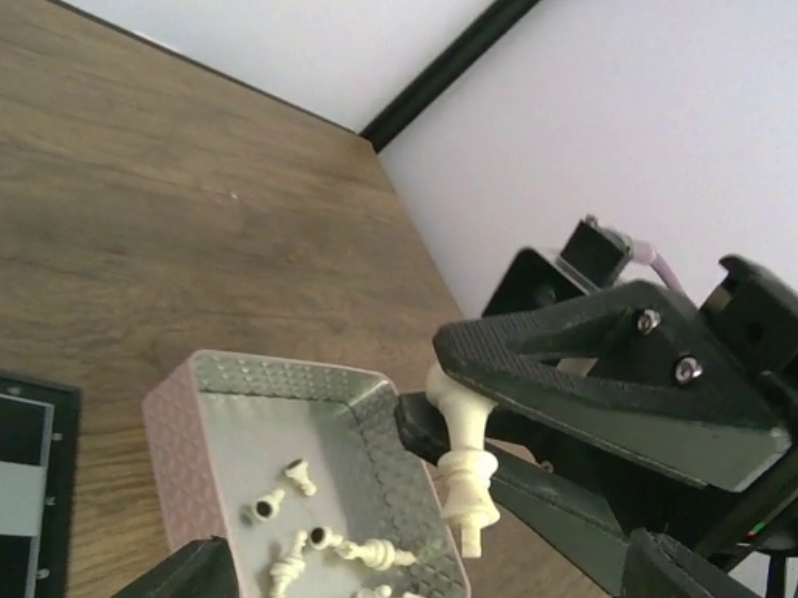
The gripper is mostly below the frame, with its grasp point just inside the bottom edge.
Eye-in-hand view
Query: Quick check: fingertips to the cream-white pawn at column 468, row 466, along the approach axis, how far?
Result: 4.0 cm
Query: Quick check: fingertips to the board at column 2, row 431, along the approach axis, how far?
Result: 15.4 cm
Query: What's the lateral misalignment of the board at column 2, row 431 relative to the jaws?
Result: 18.8 cm to the left
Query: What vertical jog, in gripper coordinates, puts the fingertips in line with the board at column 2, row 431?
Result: 7.2 cm down
